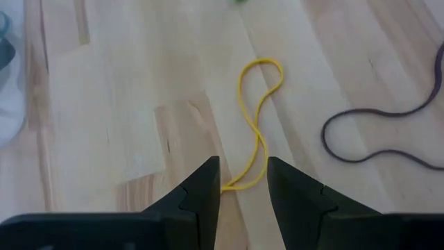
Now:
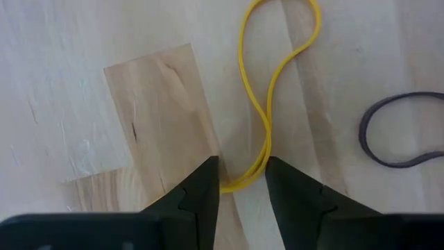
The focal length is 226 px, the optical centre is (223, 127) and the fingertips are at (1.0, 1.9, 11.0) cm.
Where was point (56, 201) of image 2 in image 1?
[108, 200]
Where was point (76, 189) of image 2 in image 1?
[125, 190]
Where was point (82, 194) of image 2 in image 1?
[129, 193]
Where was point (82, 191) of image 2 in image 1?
[128, 191]
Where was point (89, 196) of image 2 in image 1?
[133, 194]
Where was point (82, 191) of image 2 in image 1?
[129, 191]
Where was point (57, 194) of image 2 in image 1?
[110, 194]
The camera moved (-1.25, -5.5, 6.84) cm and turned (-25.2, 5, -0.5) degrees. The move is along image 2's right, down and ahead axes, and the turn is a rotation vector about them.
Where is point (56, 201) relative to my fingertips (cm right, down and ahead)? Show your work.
Match in image 1: (108, 200)
Lens distortion: small
With the camera's turn undone = (108, 200) rotated by (25.2, -5, 0.5) degrees = (87, 98)
Parallax in y = 98 − 201 = -103 px
Pixels from centre = 98 − 127 = -29 px
Depth = (focal length × move down − pixels from centre × move ahead) ÷ parallax = (226 × (-5.5) − (-29) × 6.84) ÷ (-103) = (-1243 − (-198.36)) ÷ (-103) = -1044.64 ÷ (-103) = 10.1 cm
Right of the camera ≈ -7.6 cm
Down from the camera ≈ 3.4 cm
From the fingertips = (right, down, depth) − fingertips = (-7.6, 3.4, 10.1) − (1.0, 1.9, 11.0) = (-8.6, 1.5, -0.9) cm
Between the fingers? no
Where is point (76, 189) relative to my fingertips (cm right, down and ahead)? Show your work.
Match in image 1: (125, 190)
Lens distortion: small
With the camera's turn undone = (125, 190) rotated by (25.2, -5, 0.5) degrees = (103, 88)
Parallax in y = 88 − 189 = -101 px
Pixels from centre = 88 − 127 = -39 px
Depth = (focal length × move down − pixels from centre × move ahead) ÷ parallax = (226 × (-5.5) − (-39) × 6.84) ÷ (-101) = (-1243 − (-266.76)) ÷ (-101) = -976.24 ÷ (-101) = 9.7 cm
Right of the camera = (x − centre x) × depth ÷ focal length = (76 − 223) × 9.7 ÷ 226 = -6.3 cm
Down from the camera = (y − centre y) × depth ÷ focal length = (189 − 127) × 9.7 ÷ 226 = 2.7 cm
From the fingertips = (right, down, depth) − fingertips = (-6.3, 2.7, 9.7) − (1.0, 1.9, 11.0) = (-7.3, 0.8, -1.3) cm
Between the fingers? no
